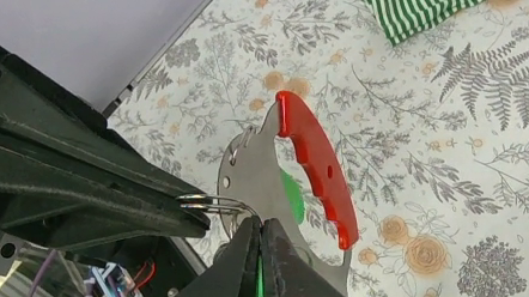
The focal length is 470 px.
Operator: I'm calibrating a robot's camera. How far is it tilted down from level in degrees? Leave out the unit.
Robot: 54
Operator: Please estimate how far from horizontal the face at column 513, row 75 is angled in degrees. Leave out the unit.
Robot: 0
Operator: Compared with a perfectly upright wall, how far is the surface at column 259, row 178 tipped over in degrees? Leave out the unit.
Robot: 19
